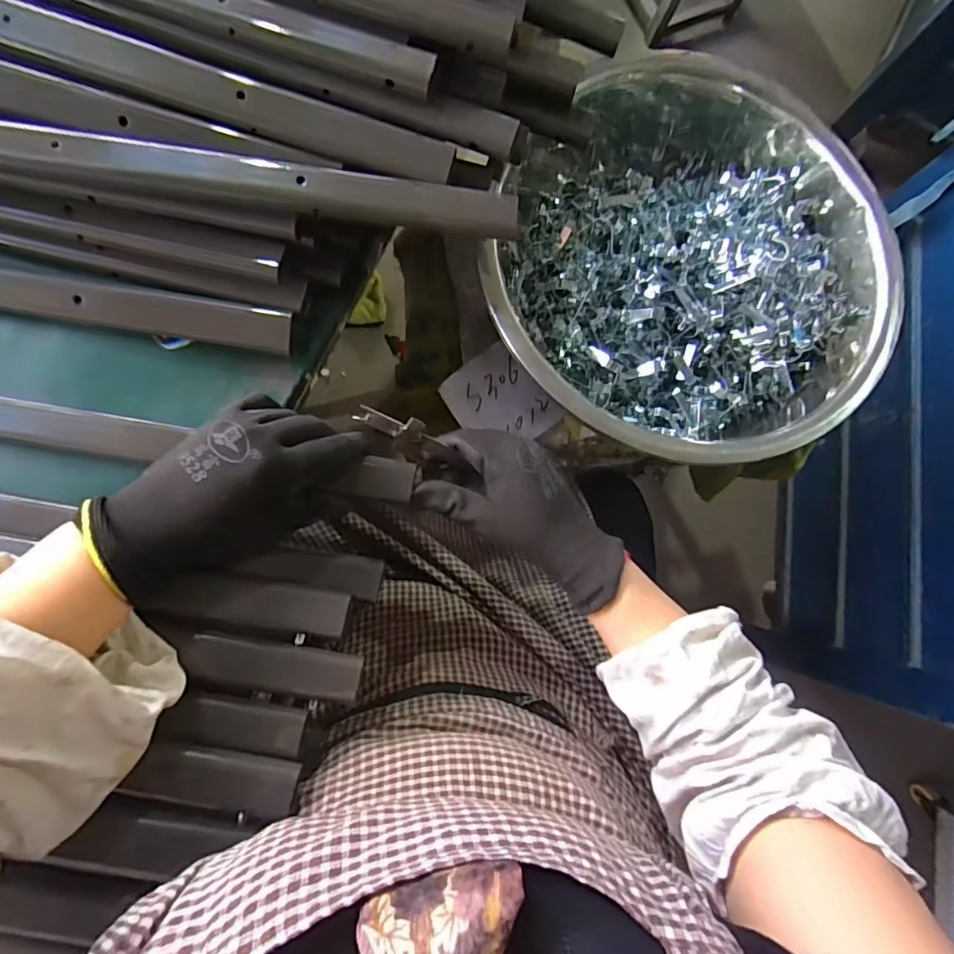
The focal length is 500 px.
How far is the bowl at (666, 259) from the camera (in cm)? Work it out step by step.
Endpoints: (477, 259), (903, 259)
True span ≈ 40.3 cm
Apparent span = 903 − 477 = 426 px
Distance = focal length × true span / apparent span = 500 × 40.3 / 426 = 47.3 cm
